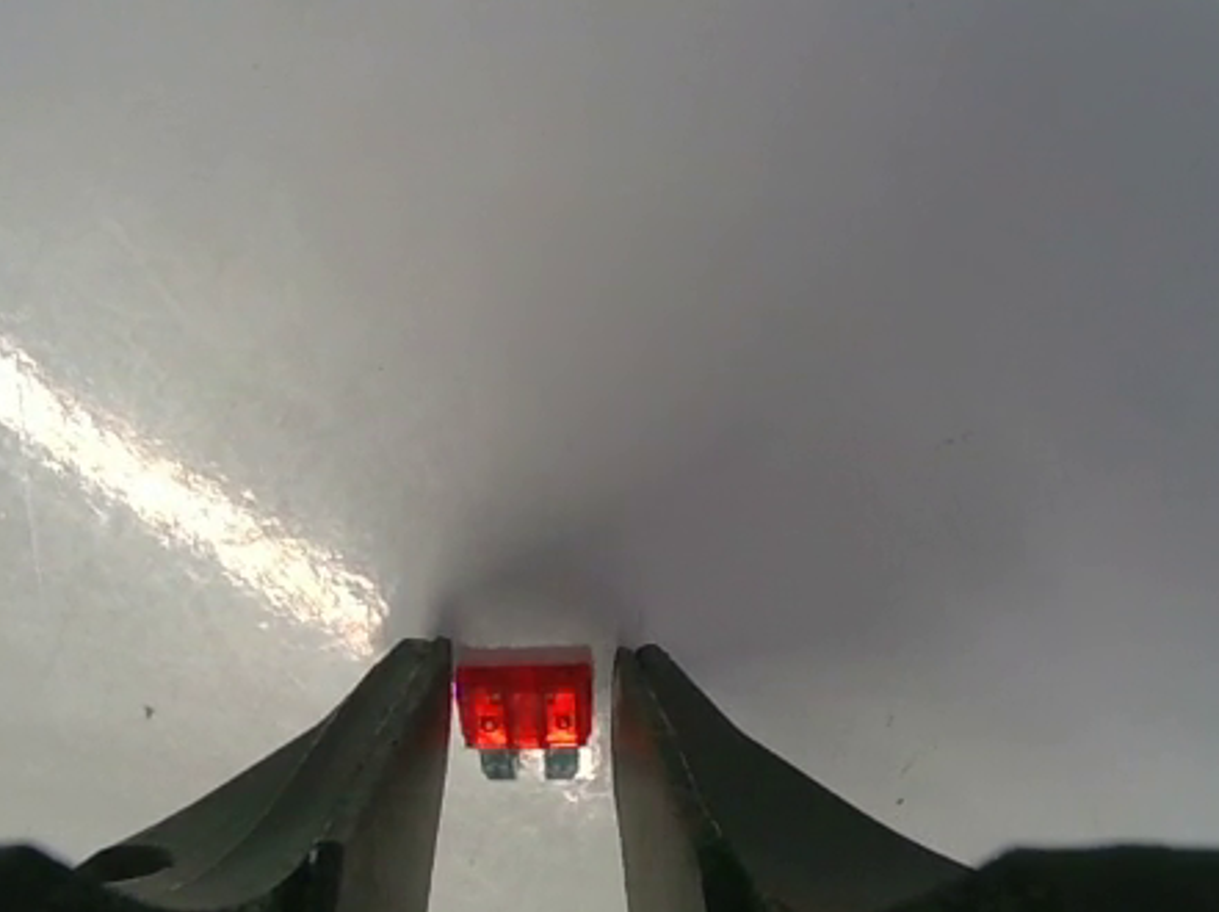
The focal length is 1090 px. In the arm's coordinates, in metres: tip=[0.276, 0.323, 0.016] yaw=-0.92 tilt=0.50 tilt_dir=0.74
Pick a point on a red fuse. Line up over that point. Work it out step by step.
Red fuse: at (521, 695)
Spot straight below the gripper: (508, 666)
Error right in the image ≈ 0.002 m
Error up in the image ≈ -0.003 m
Image right, in the arm's axes = (cos(yaw), sin(yaw)) = (cos(-0.92), sin(-0.92)) = (0.606, -0.796)
Image up, in the arm's axes = (-sin(yaw), cos(yaw)) = (0.796, 0.606)
Move = error right * image right + error up * image up = 0.002 * (0.606, -0.796) + (-0.003) * (0.796, 0.606) = (-0.001, -0.003) m
Target = tip + move = (0.276, 0.323) + (-0.001, -0.003) = (0.275, 0.320) m
Distance to move = sqrt((-0.001)^2 + (-0.003)^2) = 0.003 m
Lined up already (within 0.02 m)? 0.003 < 0.02, so yes
